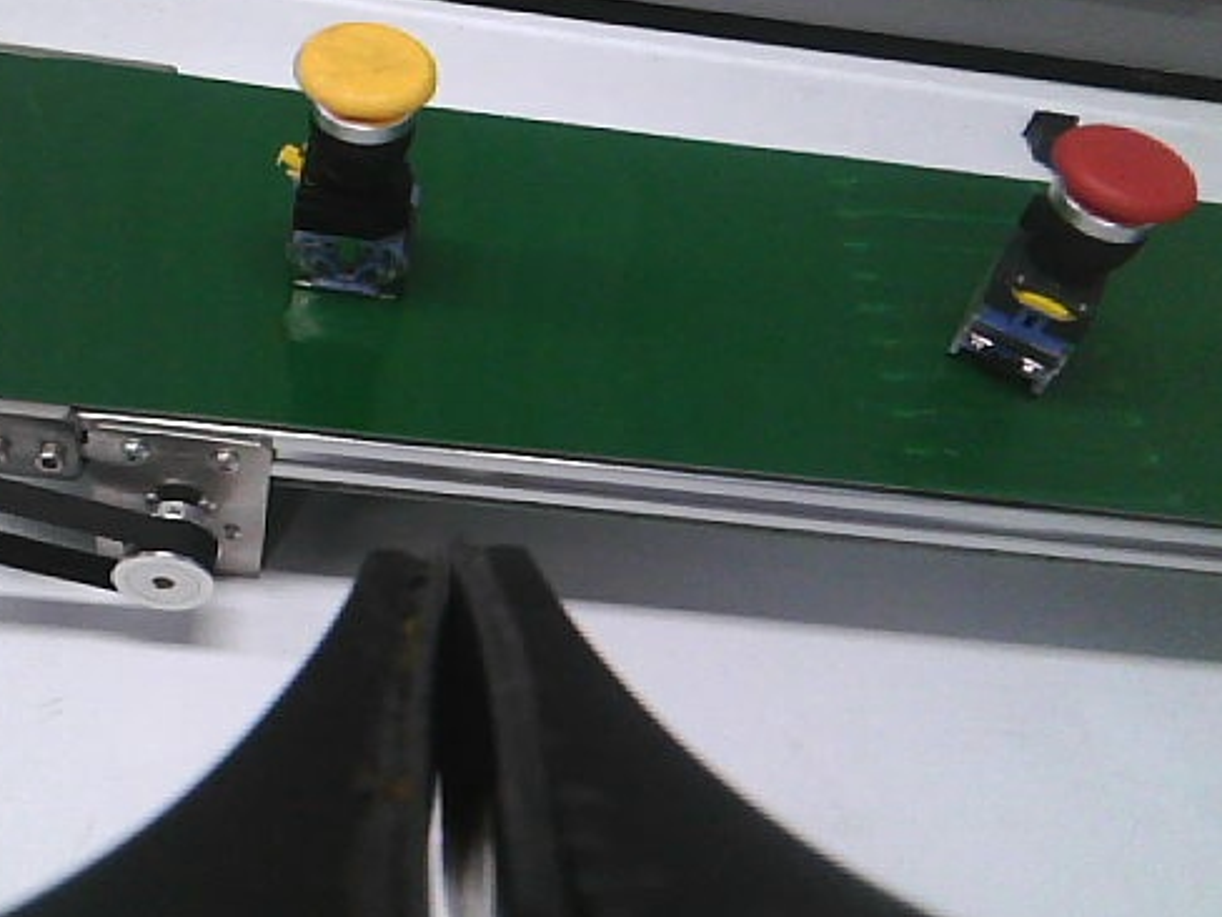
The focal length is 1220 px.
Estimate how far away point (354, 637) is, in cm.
10.0
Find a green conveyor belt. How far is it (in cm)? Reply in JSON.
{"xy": [652, 301], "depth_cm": 38.4}
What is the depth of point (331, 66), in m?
0.33
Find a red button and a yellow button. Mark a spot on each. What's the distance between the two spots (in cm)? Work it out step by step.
Red button: pixel (1125, 176), depth ≈ 33.3 cm
Yellow button: pixel (369, 71), depth ≈ 32.7 cm
Gap in the image plane ≈ 20.5 cm
Depth gap = 33.3 - 32.7 = 0.6 cm
Straight-line distance = sqrt(gap in the image plane^2 + depth gap^2) = sqrt(20.5^2 + 0.6^2) = 20.5 cm
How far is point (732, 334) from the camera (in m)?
0.38
